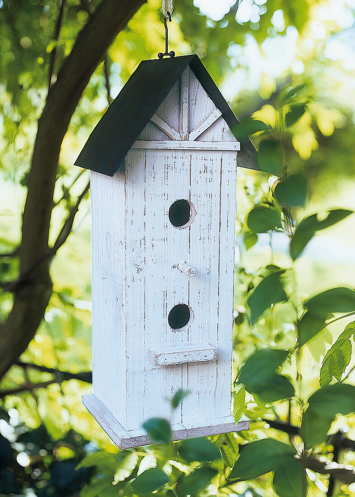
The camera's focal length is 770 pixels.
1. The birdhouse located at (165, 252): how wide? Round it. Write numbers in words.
Fifteen centimetres
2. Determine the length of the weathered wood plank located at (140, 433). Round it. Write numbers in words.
Sixteen centimetres
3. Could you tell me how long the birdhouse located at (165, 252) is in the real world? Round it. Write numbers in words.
Forty-one centimetres
